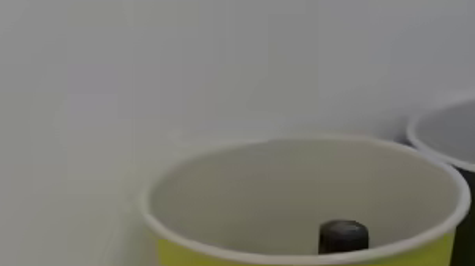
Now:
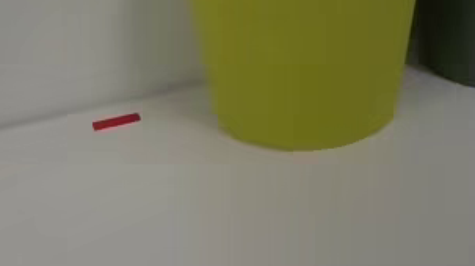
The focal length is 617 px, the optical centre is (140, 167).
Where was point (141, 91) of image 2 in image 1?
out of view
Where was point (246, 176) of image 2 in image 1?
out of view
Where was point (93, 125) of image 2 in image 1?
out of view
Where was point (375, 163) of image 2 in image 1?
out of view
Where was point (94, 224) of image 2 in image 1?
out of view
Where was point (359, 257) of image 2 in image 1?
out of view
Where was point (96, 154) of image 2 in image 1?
out of view
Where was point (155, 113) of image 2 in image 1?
out of view
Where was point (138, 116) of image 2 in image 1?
out of view
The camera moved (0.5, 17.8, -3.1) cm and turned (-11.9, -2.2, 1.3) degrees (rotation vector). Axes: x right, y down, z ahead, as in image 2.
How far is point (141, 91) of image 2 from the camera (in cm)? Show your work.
Same point in image 1: out of view, so can't triangulate
Depth by eye ≈ 63.2 cm
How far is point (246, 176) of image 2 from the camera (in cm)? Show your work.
Same point in image 1: out of view, so can't triangulate
Depth by eye ≈ 48.1 cm
